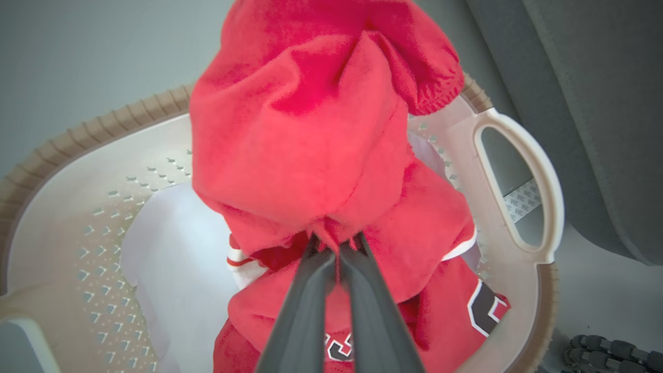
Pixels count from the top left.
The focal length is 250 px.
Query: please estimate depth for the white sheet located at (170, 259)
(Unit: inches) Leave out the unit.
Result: 8.1
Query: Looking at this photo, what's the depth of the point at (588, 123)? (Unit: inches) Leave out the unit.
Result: 9.9
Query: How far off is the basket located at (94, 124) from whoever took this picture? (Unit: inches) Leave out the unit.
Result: 4.4
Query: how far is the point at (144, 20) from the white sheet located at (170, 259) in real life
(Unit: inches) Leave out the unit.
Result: 10.7
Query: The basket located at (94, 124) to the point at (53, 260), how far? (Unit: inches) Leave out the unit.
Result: 3.0
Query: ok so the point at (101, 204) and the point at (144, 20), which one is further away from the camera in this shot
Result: point at (144, 20)
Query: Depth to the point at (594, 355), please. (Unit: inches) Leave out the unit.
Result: 11.2
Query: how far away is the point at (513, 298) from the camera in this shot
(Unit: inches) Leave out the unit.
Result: 7.2
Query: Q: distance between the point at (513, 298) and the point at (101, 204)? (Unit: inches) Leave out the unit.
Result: 11.1
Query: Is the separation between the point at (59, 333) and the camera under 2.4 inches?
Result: no
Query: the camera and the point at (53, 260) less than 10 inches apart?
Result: yes
